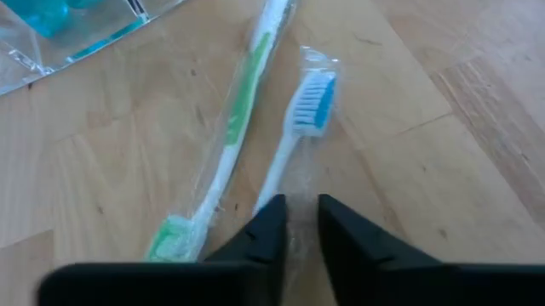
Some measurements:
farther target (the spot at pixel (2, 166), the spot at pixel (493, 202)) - the spot at pixel (2, 166)
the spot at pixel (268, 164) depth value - 11 cm
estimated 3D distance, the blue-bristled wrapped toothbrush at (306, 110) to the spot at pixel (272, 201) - 4 cm
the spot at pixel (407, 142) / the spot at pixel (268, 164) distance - 6 cm
